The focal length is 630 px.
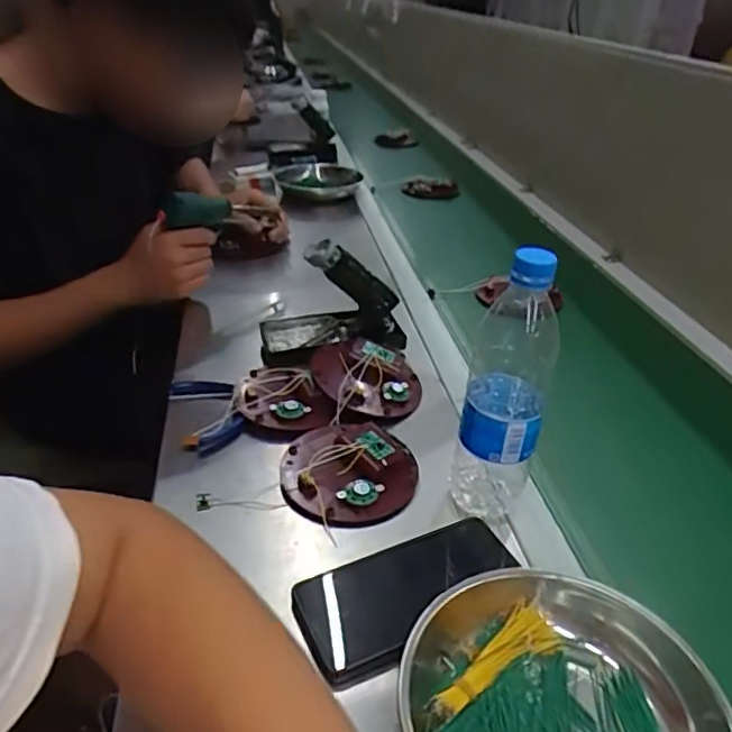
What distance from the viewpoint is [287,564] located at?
49.0cm

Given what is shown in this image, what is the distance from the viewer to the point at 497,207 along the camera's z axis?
1466 millimetres

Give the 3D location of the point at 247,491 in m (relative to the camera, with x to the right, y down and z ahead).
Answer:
(-0.106, 0.112, 0.564)

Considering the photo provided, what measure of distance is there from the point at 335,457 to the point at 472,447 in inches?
5.21

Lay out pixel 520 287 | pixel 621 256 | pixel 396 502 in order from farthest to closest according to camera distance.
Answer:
1. pixel 621 256
2. pixel 396 502
3. pixel 520 287

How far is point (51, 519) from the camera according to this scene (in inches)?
11.04

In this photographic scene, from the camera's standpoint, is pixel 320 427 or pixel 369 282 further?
pixel 369 282

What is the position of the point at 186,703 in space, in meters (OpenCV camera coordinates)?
(-0.080, 0.150, 0.280)

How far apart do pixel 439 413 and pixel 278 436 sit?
0.164 meters

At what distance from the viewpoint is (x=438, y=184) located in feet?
4.249

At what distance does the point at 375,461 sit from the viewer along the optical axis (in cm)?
55.9

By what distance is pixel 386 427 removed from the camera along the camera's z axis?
0.635 m

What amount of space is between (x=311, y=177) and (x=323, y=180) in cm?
2.6

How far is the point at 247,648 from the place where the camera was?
29.1cm

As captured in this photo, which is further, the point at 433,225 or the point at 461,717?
the point at 433,225

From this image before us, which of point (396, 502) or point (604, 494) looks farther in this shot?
point (604, 494)

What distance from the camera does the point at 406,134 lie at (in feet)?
5.350

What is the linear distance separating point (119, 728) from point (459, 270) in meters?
1.443

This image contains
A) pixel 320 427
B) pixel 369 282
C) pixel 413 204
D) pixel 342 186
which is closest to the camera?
pixel 320 427

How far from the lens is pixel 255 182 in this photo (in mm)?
1301

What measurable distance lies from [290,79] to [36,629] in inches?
95.63

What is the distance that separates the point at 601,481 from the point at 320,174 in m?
0.840

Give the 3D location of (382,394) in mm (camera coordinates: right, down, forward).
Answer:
(17, 30, 659)
